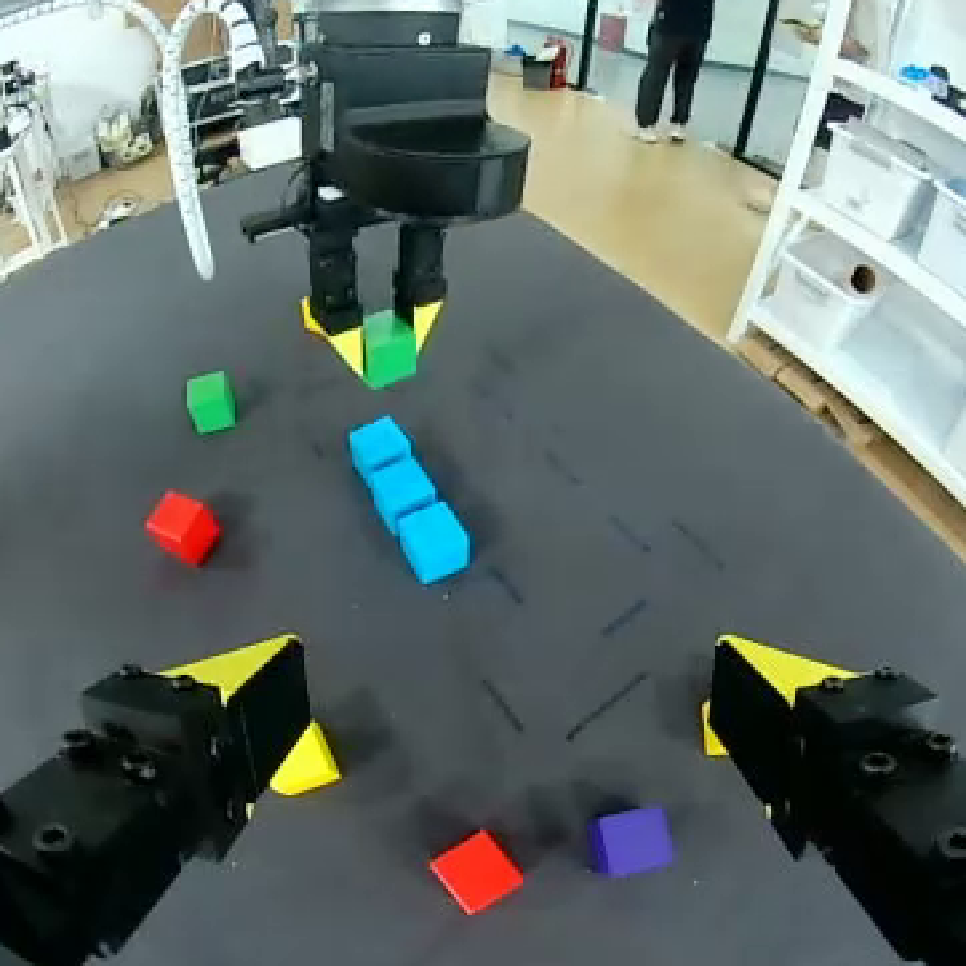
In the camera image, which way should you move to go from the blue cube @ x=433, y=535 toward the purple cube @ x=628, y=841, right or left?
right
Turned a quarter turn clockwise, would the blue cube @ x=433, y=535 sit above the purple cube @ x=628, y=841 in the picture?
yes
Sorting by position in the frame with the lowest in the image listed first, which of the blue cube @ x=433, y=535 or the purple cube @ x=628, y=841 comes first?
the purple cube
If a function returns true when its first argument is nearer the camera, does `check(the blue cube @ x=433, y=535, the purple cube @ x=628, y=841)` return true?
no
